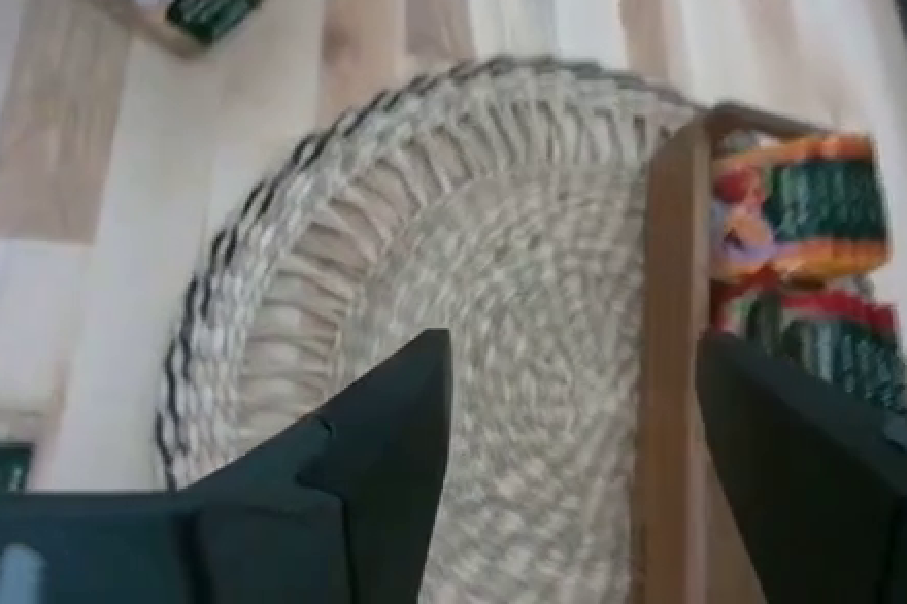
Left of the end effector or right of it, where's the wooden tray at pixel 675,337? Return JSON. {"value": "right"}
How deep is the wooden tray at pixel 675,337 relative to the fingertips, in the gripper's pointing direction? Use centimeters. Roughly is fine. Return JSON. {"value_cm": 17}
